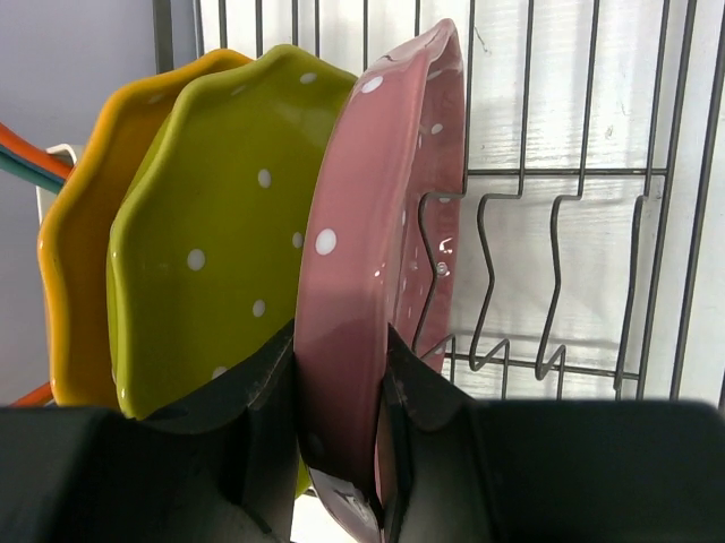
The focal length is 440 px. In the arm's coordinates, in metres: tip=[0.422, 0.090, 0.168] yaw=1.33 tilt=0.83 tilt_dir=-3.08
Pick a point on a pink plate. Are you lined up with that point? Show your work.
Pink plate: pixel (380, 260)
Spot straight below the gripper: (394, 297)
Gap right in the picture ≈ 0.024 m (measured parallel to the ground, though from here the point appears left of the landing spot)
Gap up in the picture ≈ 0.027 m
Picture right, in the arm's axes = (cos(yaw), sin(yaw)) = (cos(1.33), sin(1.33)) = (0.238, 0.971)
Picture up, in the arm's axes = (-sin(yaw), cos(yaw)) = (-0.971, 0.238)
Move = gap right × picture right + gap up × picture up = 0.024 × (0.238, 0.971) + 0.027 × (-0.971, 0.238) = (-0.021, 0.030) m
Goal = tip + move = (0.422, 0.090) + (-0.021, 0.030) = (0.401, 0.120) m
Distance to move = √((-0.021)² + 0.030²) = 0.037 m
Lined up (within 0.02 m)? 0.037 ≥ 0.02, so no
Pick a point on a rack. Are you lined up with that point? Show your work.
Rack: pixel (566, 227)
Spot straight below the gripper: (394, 297)
Gap right in the picture ≈ 0.086 m
Gap up in the picture ≈ 0.037 m
Picture right, in the arm's axes = (cos(yaw), sin(yaw)) = (cos(1.33), sin(1.33)) = (0.238, 0.971)
Picture up, in the arm's axes = (-sin(yaw), cos(yaw)) = (-0.971, 0.238)
Move = gap right × picture right + gap up × picture up = 0.086 × (0.238, 0.971) + 0.037 × (-0.971, 0.238) = (-0.015, 0.092) m
Goal = tip + move = (0.422, 0.090) + (-0.015, 0.092) = (0.407, 0.182) m
Distance to move = √((-0.015)² + 0.092²) = 0.093 m
Lined up (within 0.02 m)? 0.093 ≥ 0.02, so no
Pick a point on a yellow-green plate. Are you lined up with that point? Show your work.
Yellow-green plate: pixel (215, 249)
Spot straight below the gripper: (394, 297)
Gap right in the picture ≈ -0.045 m
Gap up in the picture ≈ 0.026 m
Picture right, in the arm's axes = (cos(yaw), sin(yaw)) = (cos(1.33), sin(1.33)) = (0.238, 0.971)
Picture up, in the arm's axes = (-sin(yaw), cos(yaw)) = (-0.971, 0.238)
Move = gap right × picture right + gap up × picture up = -0.045 × (0.238, 0.971) + 0.026 × (-0.971, 0.238) = (-0.036, -0.038) m
Goal = tip + move = (0.422, 0.090) + (-0.036, -0.038) = (0.386, 0.052) m
Distance to move = √((-0.036)² + (-0.038)²) = 0.052 m
Lined up (within 0.02 m)? 0.052 ≥ 0.02, so no
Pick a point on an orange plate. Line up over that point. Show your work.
Orange plate: pixel (74, 283)
Spot straight below the gripper: (394, 297)
Gap right in the picture ≈ -0.076 m
Gap up in the picture ≈ 0.016 m
Picture right, in the arm's axes = (cos(yaw), sin(yaw)) = (cos(1.33), sin(1.33)) = (0.238, 0.971)
Picture up, in the arm's axes = (-sin(yaw), cos(yaw)) = (-0.971, 0.238)
Move = gap right × picture right + gap up × picture up = -0.076 × (0.238, 0.971) + 0.016 × (-0.971, 0.238) = (-0.034, -0.070) m
Goal = tip + move = (0.422, 0.090) + (-0.034, -0.070) = (0.388, 0.020) m
Distance to move = √((-0.034)² + (-0.070)²) = 0.078 m
Lined up before the move (within 0.02 m)? 0.078 ≥ 0.02, so no
